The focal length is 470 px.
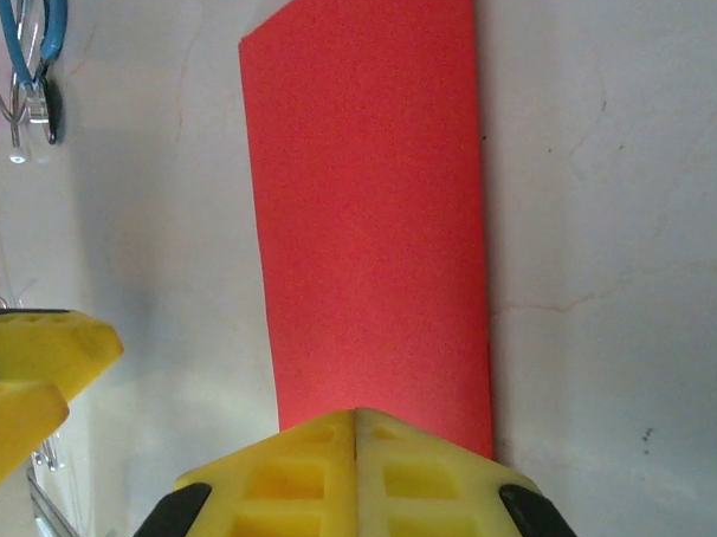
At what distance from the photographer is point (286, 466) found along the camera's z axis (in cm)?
7.2

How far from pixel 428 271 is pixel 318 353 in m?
0.06

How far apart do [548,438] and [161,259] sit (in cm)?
20.6

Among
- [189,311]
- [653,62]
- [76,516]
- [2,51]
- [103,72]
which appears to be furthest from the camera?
[76,516]

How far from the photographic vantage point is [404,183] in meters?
0.13

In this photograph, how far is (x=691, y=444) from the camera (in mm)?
92

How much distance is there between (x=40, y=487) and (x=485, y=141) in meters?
0.74

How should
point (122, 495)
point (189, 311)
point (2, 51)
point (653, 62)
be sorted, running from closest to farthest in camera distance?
point (653, 62) < point (189, 311) < point (122, 495) < point (2, 51)

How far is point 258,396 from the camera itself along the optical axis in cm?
19.9

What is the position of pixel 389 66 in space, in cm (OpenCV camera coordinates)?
(0.9, -5.5, 12.7)

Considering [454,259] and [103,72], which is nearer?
[454,259]

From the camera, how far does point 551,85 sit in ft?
0.33

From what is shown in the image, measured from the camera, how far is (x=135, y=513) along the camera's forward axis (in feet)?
1.13

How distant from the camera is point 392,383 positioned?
142mm

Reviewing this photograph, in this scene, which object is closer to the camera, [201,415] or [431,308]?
[431,308]

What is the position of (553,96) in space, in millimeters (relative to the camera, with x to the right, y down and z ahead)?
(42, -37, 100)

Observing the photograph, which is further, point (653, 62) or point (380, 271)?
point (380, 271)

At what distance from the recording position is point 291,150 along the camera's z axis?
0.16 metres

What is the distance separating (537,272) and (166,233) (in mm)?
190

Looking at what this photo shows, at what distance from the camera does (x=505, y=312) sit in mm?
115

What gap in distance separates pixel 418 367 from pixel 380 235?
40 millimetres

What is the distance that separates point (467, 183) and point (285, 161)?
0.07 m

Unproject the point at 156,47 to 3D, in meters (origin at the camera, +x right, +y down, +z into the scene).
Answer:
(-0.094, -0.103, 0.214)
